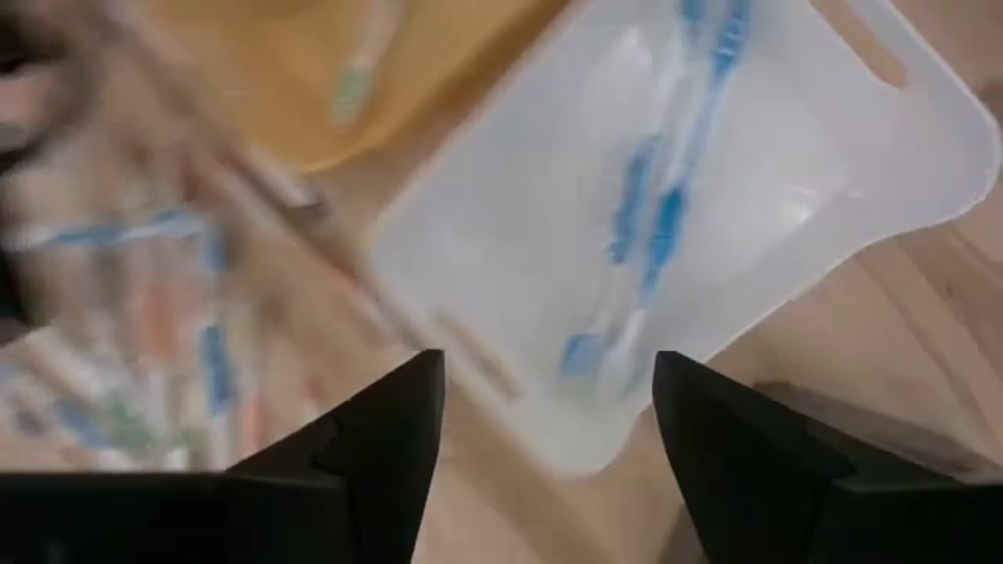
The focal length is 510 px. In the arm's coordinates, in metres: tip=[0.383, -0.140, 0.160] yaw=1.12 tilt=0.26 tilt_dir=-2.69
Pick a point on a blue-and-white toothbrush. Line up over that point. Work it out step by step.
Blue-and-white toothbrush: pixel (618, 370)
Going straight down, the gripper lands at: (587, 260)
Offset right in the image: about 0.019 m
Offset up in the image: about -0.062 m
Image right, in the arm's axes = (cos(yaw), sin(yaw)) = (cos(1.12), sin(1.12)) = (0.436, 0.900)
Image up, in the arm's axes = (-sin(yaw), cos(yaw)) = (-0.900, 0.436)
Move = offset right * image right + offset up * image up = 0.019 * (0.436, 0.900) + (-0.062) * (-0.900, 0.436) = (0.064, -0.010) m
Goal = tip + move = (0.383, -0.140) + (0.064, -0.010) = (0.447, -0.150) m
Distance to move = sqrt(0.064^2 + (-0.010)^2) = 0.065 m
Lined up already (within 0.02 m)? 0.065 >= 0.02, so no
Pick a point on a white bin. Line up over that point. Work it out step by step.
White bin: pixel (851, 159)
Going straight down, the gripper lands at: (587, 260)
Offset right in the image: about 0.118 m
Offset up in the image: about 0.052 m
Image right, in the arm's axes = (cos(yaw), sin(yaw)) = (cos(1.12), sin(1.12)) = (0.436, 0.900)
Image up, in the arm's axes = (-sin(yaw), cos(yaw)) = (-0.900, 0.436)
Move = offset right * image right + offset up * image up = 0.118 * (0.436, 0.900) + 0.052 * (-0.900, 0.436) = (0.005, 0.129) m
Goal = tip + move = (0.383, -0.140) + (0.005, 0.129) = (0.388, -0.011) m
Distance to move = sqrt(0.005^2 + 0.129^2) = 0.129 m
Lined up already (within 0.02 m)? 0.129 >= 0.02, so no
